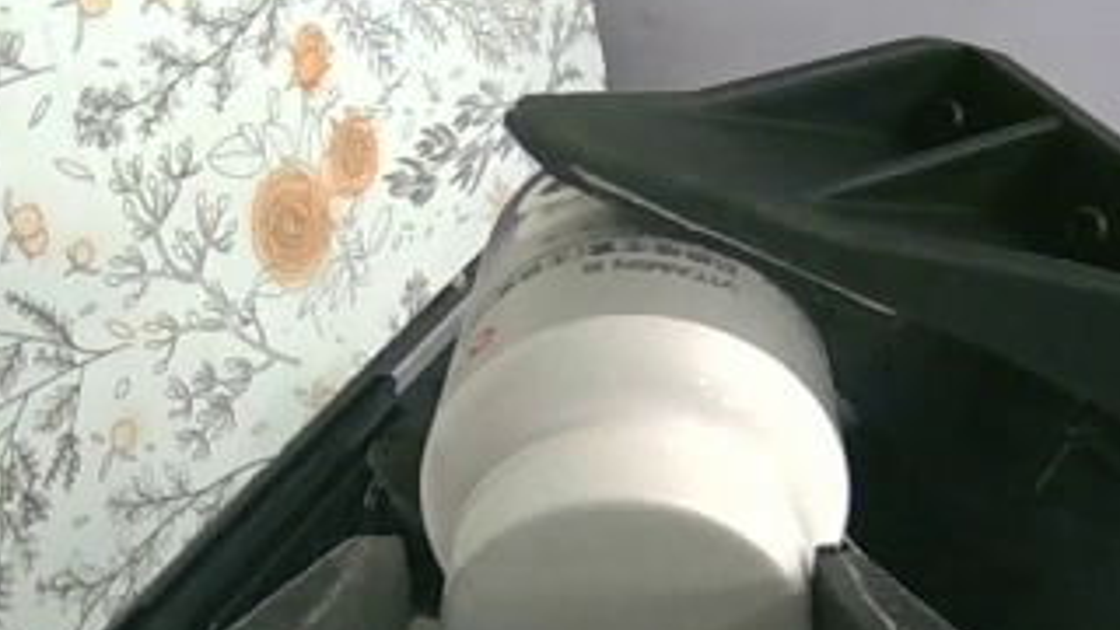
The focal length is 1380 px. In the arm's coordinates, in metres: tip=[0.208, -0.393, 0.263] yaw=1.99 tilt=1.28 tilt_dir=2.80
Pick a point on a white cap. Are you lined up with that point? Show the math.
White cap: at (624, 607)
Spot straight below the gripper: (604, 577)
Error right in the picture ≈ -0.008 m
Error up in the picture ≈ -0.001 m
Picture right, in the arm's axes = (cos(yaw), sin(yaw)) = (cos(1.99), sin(1.99)) = (-0.407, 0.913)
Picture up, in the arm's axes = (-sin(yaw), cos(yaw)) = (-0.913, -0.407)
Move = error right × picture right + error up × picture up = -0.008 × (-0.407, 0.913) + (-0.001) × (-0.913, -0.407) = (0.004, -0.007) m
New position = tip + move = (0.208, -0.393) + (0.004, -0.007) = (0.212, -0.400) m
Distance to move = √(0.004² + (-0.007)²) = 0.008 m
Lined up (within 0.02 m)? 0.008 < 0.02, so yes
